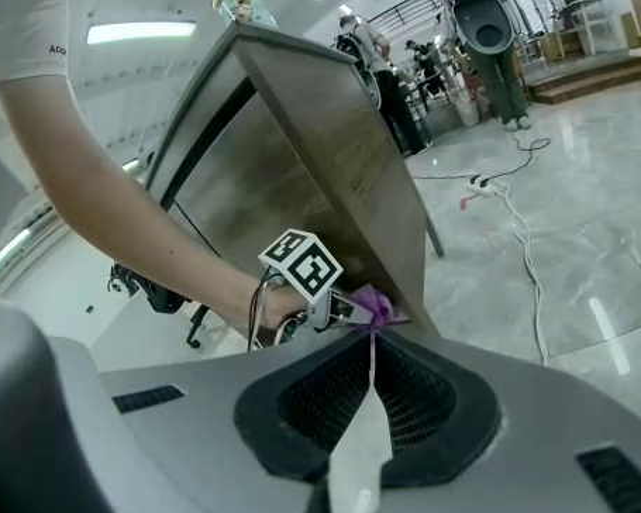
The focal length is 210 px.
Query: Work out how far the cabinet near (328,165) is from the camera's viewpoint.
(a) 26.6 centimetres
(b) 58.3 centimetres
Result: (a)
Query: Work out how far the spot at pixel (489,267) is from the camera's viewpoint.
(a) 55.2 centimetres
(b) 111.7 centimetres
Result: (a)
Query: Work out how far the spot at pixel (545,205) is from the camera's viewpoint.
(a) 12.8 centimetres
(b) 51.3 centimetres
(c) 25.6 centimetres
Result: (b)
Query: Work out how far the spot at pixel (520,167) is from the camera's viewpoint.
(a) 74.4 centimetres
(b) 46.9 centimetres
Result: (a)
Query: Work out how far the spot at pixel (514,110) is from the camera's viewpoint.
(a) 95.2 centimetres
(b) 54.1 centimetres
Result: (a)
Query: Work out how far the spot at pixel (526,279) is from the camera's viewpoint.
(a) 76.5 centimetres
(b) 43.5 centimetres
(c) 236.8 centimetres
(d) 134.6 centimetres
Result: (b)
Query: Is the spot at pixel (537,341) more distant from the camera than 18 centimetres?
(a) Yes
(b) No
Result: (a)
